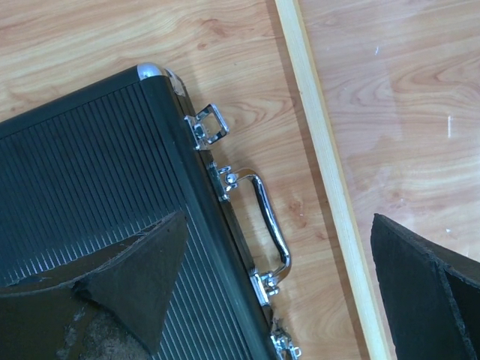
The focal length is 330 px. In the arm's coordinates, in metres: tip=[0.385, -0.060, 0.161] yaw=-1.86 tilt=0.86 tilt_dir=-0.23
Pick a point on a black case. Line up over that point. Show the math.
Black case: at (83, 169)
Spot straight below the gripper: (288, 196)
Offset right in the picture ≈ -0.147 m
Offset up in the picture ≈ 0.022 m
Picture right, in the arm's axes = (cos(yaw), sin(yaw)) = (cos(-1.86), sin(-1.86)) = (-0.285, -0.958)
Picture up, in the arm's axes = (-sin(yaw), cos(yaw)) = (0.958, -0.285)
Move = offset right × picture right + offset up × picture up = -0.147 × (-0.285, -0.958) + 0.022 × (0.958, -0.285) = (0.063, 0.135) m
Goal = tip + move = (0.385, -0.060) + (0.063, 0.135) = (0.448, 0.075) m
Length of the move = √(0.063² + 0.135²) = 0.149 m
Lined up before moving (within 0.02 m)? 0.149 ≥ 0.02, so no
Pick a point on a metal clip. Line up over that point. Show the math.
Metal clip: at (202, 139)
Spot straight below the gripper: (288, 196)
Offset right in the picture ≈ -0.065 m
Offset up in the picture ≈ 0.046 m
Picture right, in the arm's axes = (cos(yaw), sin(yaw)) = (cos(-1.86), sin(-1.86)) = (-0.285, -0.958)
Picture up, in the arm's axes = (-sin(yaw), cos(yaw)) = (0.958, -0.285)
Move = offset right × picture right + offset up × picture up = -0.065 × (-0.285, -0.958) + 0.046 × (0.958, -0.285) = (0.063, 0.049) m
Goal = tip + move = (0.385, -0.060) + (0.063, 0.049) = (0.448, -0.011) m
Length of the move = √(0.063² + 0.049²) = 0.080 m
Lined up before moving (within 0.02 m)? 0.080 ≥ 0.02, so no
